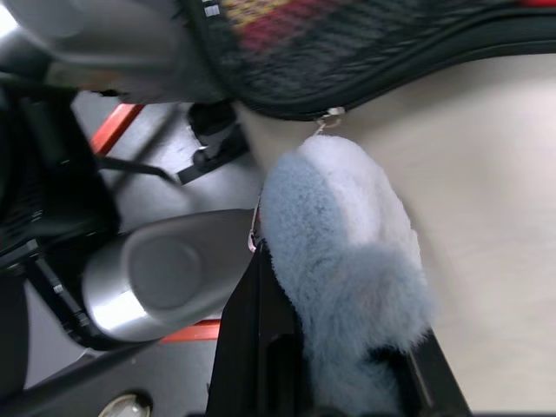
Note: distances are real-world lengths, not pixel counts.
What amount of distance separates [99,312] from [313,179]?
24.5 cm

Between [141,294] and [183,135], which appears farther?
[183,135]

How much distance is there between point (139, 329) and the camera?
0.264 metres

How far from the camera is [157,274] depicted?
270 mm

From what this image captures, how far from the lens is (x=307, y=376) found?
0.060 metres

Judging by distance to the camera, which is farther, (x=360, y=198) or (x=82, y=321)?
(x=82, y=321)

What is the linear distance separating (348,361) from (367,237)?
0.074 feet

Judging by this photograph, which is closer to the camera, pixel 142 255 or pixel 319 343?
pixel 319 343

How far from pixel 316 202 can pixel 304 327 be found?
2.4 cm

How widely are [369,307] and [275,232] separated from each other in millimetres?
25

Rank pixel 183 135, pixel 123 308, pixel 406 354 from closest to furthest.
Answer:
pixel 406 354 < pixel 123 308 < pixel 183 135

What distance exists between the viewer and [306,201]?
0.071m

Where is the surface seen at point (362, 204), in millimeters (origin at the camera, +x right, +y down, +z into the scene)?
(18, -1, 69)

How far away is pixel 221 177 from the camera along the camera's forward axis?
0.926 m

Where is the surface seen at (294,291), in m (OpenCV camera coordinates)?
(0.004, 0.016, 0.066)

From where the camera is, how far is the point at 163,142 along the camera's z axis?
3.067 feet

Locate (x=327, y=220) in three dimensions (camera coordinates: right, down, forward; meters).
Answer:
(0.010, 0.002, 0.067)

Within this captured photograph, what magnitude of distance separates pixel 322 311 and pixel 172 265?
239 mm

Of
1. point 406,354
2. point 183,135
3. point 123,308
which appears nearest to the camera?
point 406,354

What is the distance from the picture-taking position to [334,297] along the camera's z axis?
0.199 feet

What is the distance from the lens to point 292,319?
0.063 meters

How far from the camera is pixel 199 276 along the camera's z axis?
0.963ft

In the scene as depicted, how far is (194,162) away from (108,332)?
2.204ft
